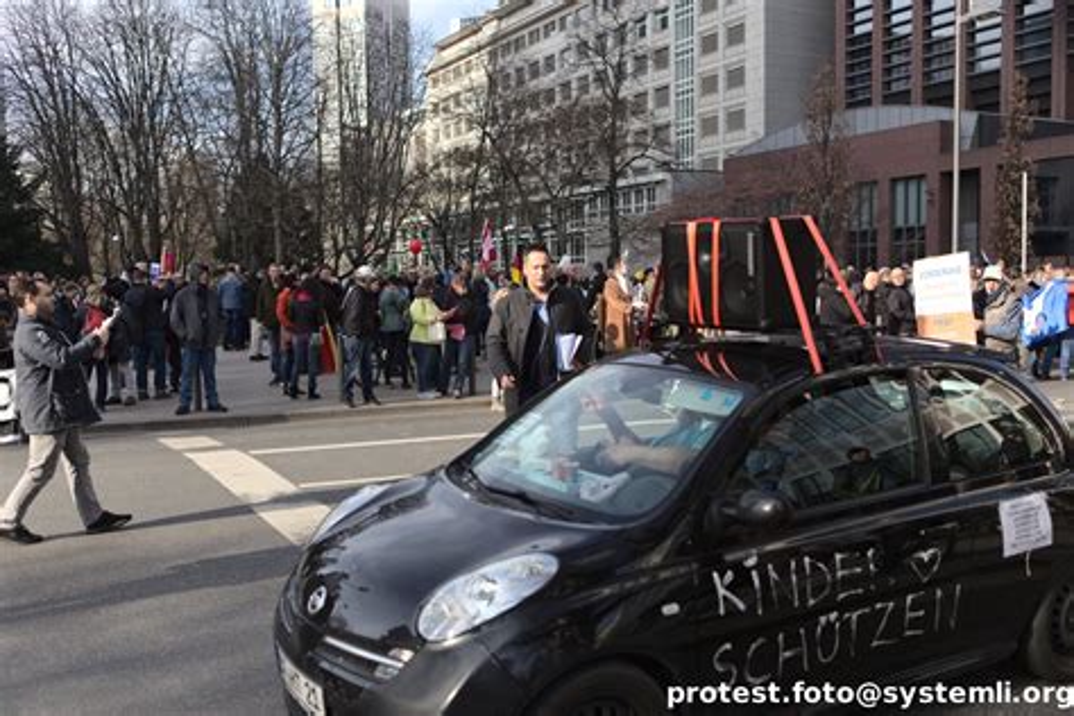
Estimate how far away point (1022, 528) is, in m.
4.211
